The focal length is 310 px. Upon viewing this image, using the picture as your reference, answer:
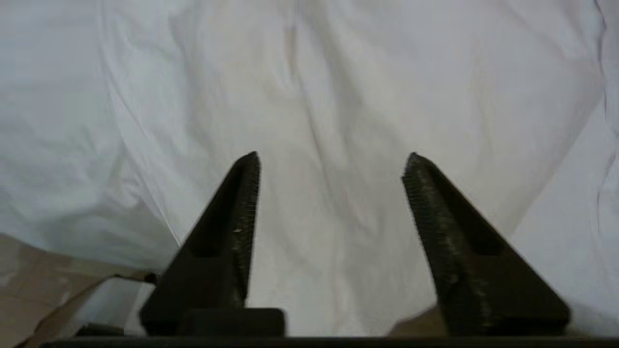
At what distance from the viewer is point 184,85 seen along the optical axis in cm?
42.7

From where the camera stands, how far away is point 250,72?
0.441 metres

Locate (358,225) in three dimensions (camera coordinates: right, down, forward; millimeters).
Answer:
(55, 60, 360)

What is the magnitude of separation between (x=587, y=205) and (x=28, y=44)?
79.7 centimetres

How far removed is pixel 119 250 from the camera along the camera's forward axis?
1.630ft

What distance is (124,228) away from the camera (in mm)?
462

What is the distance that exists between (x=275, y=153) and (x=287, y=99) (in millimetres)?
83

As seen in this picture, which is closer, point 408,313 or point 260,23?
point 408,313

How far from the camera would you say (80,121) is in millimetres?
424

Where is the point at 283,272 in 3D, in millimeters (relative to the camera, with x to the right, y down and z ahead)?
(-35, 127, 400)

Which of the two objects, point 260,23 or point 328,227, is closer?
point 328,227

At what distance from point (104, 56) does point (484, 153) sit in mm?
512

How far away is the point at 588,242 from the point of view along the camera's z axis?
0.411 m

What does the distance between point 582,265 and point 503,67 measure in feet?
0.917

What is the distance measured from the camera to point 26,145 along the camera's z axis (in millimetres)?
433

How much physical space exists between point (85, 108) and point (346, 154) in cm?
35.8

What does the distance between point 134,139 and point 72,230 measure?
19.2cm

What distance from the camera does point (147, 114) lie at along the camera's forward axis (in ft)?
1.378

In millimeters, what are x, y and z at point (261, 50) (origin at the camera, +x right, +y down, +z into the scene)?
(-71, -181, 458)

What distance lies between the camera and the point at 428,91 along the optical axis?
392 millimetres
